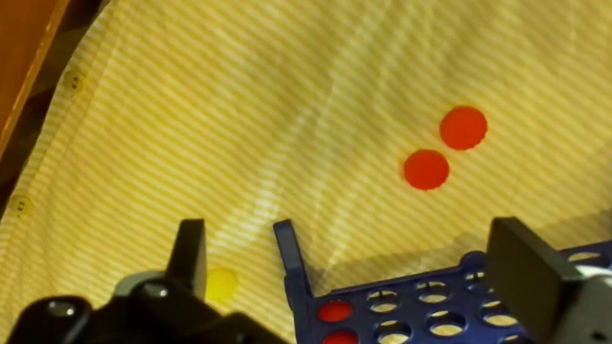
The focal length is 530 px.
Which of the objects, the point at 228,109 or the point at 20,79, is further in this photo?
the point at 228,109

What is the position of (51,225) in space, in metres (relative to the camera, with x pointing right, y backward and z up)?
(-0.203, -0.401, -0.043)

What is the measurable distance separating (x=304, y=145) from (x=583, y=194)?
0.696ft

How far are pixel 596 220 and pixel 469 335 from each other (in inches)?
6.44

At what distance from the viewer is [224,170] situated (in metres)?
0.39

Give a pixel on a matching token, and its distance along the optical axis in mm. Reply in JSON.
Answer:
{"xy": [464, 128], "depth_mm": 388}

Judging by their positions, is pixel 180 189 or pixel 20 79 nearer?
pixel 20 79

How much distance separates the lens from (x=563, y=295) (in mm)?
131

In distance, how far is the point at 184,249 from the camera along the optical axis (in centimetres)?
13.5

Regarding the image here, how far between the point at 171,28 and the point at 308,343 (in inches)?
9.25

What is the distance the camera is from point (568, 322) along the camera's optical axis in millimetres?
101

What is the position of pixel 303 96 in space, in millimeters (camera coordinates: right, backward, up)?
(-3, -370, 53)

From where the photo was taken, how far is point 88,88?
0.37 meters

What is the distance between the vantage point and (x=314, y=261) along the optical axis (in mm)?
429

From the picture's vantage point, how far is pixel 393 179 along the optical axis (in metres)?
0.40

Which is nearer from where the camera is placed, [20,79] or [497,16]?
[20,79]

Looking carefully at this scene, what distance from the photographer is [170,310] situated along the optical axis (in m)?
0.11

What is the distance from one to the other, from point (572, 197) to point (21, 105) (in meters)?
0.39
